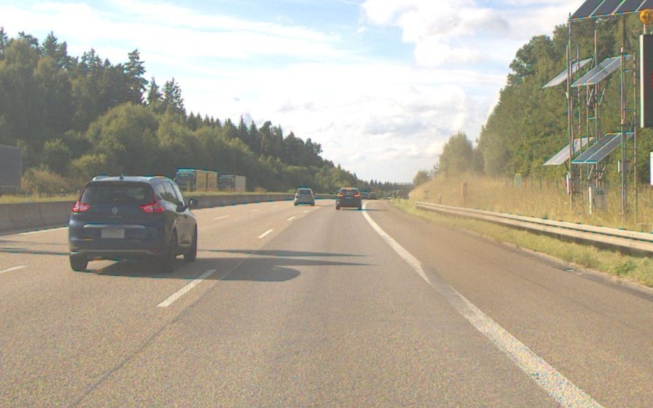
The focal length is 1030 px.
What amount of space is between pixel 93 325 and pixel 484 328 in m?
4.32

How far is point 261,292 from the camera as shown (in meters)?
15.3

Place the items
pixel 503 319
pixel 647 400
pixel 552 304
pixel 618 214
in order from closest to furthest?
pixel 647 400 < pixel 503 319 < pixel 552 304 < pixel 618 214

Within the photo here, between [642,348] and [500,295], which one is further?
[500,295]

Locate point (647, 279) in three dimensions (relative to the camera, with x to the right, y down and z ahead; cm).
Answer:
(535, 121, 1711)

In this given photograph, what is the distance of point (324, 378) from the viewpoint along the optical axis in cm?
839

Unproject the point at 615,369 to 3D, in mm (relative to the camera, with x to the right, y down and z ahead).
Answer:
(2541, 1386, 9045)

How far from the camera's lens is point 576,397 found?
25.6 feet

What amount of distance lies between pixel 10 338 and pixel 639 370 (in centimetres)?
613

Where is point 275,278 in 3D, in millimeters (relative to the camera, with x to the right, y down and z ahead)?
(-883, 1216, 17792)

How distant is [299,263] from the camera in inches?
838

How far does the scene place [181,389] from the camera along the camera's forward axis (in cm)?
790

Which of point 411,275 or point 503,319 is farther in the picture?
point 411,275

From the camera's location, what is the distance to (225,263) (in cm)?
2097

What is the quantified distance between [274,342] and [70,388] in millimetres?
2874

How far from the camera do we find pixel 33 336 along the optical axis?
34.9ft

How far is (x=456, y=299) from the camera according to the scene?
14.5 meters

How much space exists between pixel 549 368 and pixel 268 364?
246 cm

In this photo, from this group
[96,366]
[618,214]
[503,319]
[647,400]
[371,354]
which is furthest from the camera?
[618,214]

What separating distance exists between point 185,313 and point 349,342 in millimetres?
2902

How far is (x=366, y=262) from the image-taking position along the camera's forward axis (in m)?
21.7

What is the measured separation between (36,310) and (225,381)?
17.2ft

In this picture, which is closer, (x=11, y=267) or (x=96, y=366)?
(x=96, y=366)
